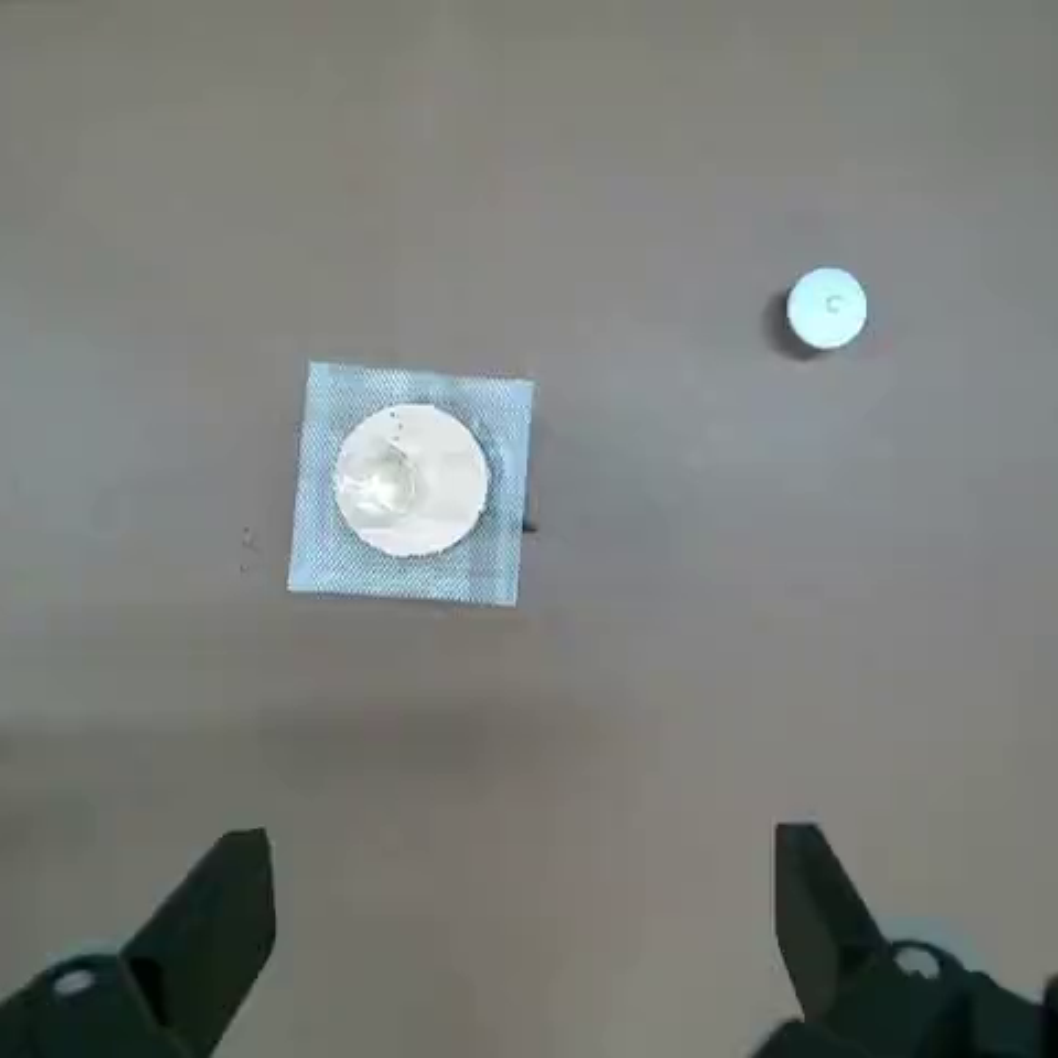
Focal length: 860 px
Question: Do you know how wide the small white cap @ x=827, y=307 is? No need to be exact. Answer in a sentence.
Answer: The span of the small white cap @ x=827, y=307 from edge to edge is 5 centimeters.

